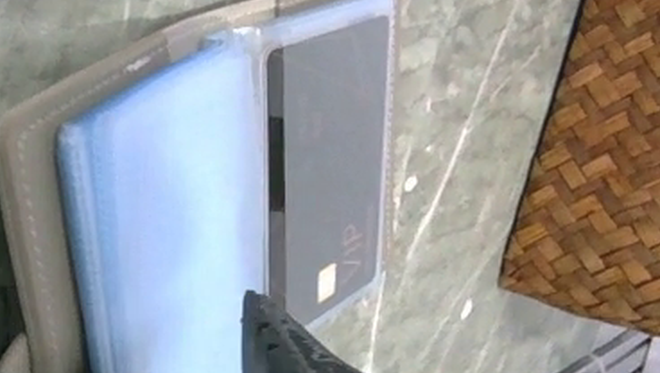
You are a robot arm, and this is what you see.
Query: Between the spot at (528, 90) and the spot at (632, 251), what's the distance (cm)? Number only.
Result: 8.3
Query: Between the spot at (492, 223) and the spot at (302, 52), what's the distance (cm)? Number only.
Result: 20.1
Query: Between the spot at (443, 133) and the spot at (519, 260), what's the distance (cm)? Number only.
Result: 11.4
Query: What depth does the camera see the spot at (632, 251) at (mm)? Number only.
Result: 372
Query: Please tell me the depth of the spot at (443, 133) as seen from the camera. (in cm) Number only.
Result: 30.8
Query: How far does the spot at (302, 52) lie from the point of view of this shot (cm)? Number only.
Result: 19.9
